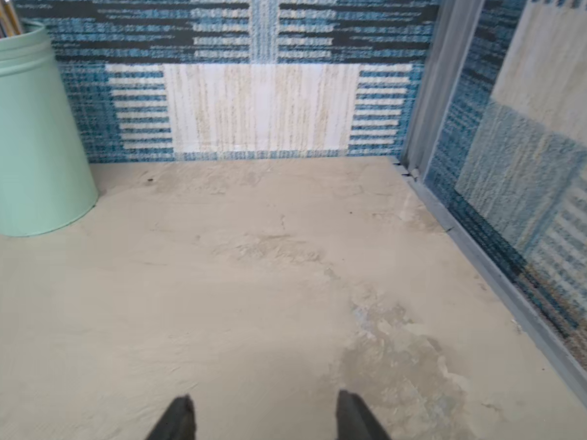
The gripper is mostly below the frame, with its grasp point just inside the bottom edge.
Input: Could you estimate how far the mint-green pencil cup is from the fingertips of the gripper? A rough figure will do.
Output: 318 mm.
